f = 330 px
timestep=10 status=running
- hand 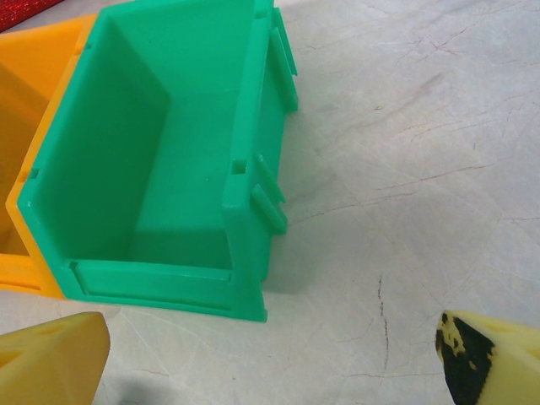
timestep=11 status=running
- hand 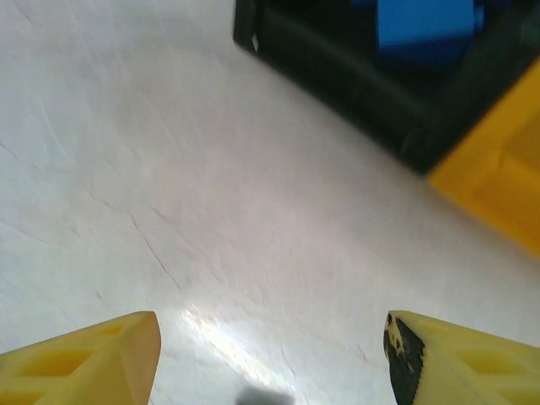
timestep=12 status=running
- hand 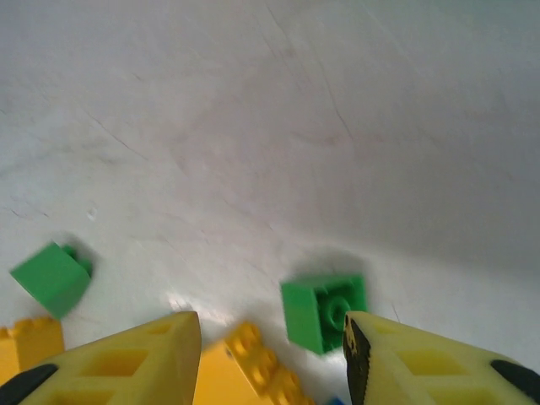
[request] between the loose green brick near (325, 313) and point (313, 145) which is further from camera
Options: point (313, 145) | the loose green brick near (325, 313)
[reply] point (313, 145)
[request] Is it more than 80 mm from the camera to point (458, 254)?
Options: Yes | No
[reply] Yes
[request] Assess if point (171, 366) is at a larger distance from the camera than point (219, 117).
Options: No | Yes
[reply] No
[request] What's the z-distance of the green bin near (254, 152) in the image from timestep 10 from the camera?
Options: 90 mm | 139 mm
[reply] 139 mm
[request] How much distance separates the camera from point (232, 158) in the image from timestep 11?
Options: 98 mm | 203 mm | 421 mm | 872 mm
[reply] 203 mm
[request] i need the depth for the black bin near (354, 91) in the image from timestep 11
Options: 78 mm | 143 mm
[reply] 143 mm
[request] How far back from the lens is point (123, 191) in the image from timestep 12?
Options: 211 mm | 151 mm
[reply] 211 mm
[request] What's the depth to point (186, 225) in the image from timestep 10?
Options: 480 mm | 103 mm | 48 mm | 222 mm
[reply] 222 mm
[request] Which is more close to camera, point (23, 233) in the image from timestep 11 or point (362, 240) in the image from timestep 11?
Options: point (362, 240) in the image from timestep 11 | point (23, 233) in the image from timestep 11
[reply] point (362, 240) in the image from timestep 11
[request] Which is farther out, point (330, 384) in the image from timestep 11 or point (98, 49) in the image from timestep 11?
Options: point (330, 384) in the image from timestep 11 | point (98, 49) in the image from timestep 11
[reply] point (98, 49) in the image from timestep 11
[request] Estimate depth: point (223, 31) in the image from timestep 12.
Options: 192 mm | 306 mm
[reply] 192 mm
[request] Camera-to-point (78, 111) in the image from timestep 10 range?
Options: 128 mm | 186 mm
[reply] 186 mm
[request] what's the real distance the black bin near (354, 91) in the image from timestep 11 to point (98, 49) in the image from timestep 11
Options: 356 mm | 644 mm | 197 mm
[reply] 197 mm
